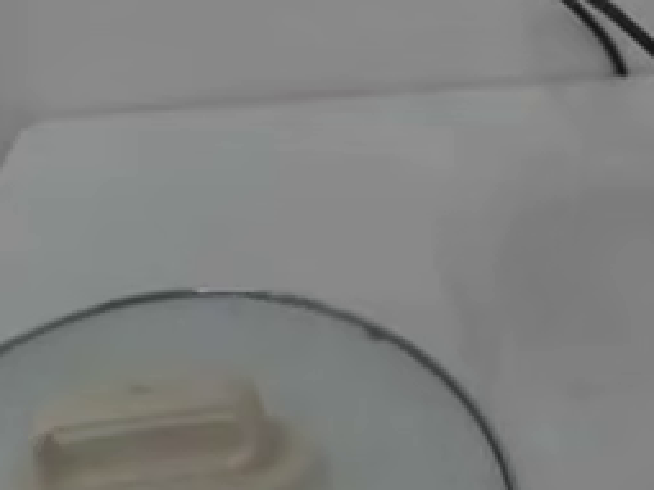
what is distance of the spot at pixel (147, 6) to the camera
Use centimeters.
59.5 cm, roughly.

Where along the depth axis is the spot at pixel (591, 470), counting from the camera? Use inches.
Looks like 14.0 in.

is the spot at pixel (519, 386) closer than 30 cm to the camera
nope

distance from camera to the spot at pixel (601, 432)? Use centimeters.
37.2 cm from the camera.

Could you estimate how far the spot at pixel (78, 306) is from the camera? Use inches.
Looks like 17.8 in.

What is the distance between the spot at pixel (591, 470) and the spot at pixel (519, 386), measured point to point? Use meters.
Roughly 0.055 m in a straight line.

